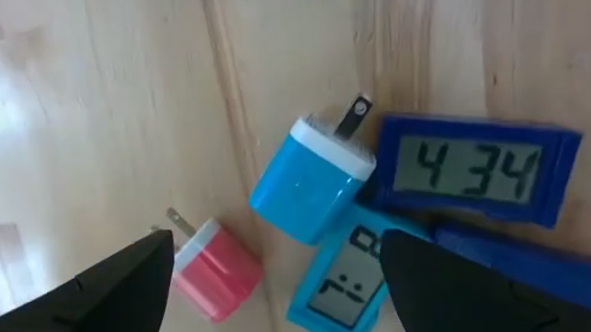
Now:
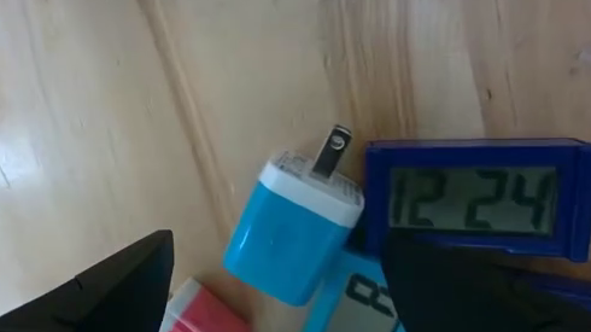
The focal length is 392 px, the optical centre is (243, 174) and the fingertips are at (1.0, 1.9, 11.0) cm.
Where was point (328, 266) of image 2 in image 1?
[338, 214]
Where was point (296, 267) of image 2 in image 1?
[312, 211]
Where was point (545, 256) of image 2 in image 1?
[520, 221]
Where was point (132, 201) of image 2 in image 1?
[164, 147]
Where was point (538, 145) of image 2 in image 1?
[529, 127]
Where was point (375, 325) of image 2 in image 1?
[370, 270]
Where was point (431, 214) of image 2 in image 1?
[431, 177]
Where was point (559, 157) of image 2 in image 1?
[544, 140]
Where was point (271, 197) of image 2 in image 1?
[299, 148]
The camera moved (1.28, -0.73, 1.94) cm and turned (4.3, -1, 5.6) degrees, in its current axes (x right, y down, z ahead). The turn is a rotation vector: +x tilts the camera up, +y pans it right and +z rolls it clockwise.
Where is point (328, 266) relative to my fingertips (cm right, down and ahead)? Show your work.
Match in image 1: (338, 214)
Lens distortion: small
With the camera's turn undone = (338, 214) rotated by (-4.3, 1, -5.6) degrees = (351, 234)
Shift in y = 234 - 266 = -32 px
Pixels from centre = 234 - 174 = 60 px
Depth = (focal length * move down - pixels from centre * move ahead) / shift = (392 * (-0.73) - 60 * 1.94) / (-32) = (-286.16 - 116.4) / (-32) = -402.56 / (-32) = 12.6 cm
Right of the camera = (x - centre x) * depth / focal length = (328 - 243) * 12.6 / 392 = 2.7 cm
Down from the camera = (y - centre y) * depth / focal length = (266 - 174) * 12.6 / 392 = 3.0 cm
From the fingertips = (right, down, depth) - fingertips = (2.7, 3.0, 12.6) - (1.0, 1.9, 11.0) = (1.7, 1.1, 1.6) cm
Is that point where the fingertips would close? maybe
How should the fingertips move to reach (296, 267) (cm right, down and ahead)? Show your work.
Match in image 1: (312, 211)
Lens distortion: small
With the camera's turn undone = (312, 211) rotated by (-4.3, 1, -5.6) degrees = (325, 234)
Shift in y = 234 - 267 = -33 px
Pixels from centre = 234 - 174 = 60 px
Depth = (focal length * move down - pixels from centre * move ahead) / shift = (392 * (-0.73) - 60 * 1.94) / (-33) = (-286.16 - 116.4) / (-33) = -402.56 / (-33) = 12.2 cm
Right of the camera = (x - centre x) * depth / focal length = (296 - 243) * 12.2 / 392 = 1.6 cm
Down from the camera = (y - centre y) * depth / focal length = (267 - 174) * 12.2 / 392 = 2.9 cm
From the fingertips = (right, down, depth) - fingertips = (1.6, 2.9, 12.2) - (1.0, 1.9, 11.0) = (0.6, 1.0, 1.2) cm
Is that point where the fingertips would close? maybe
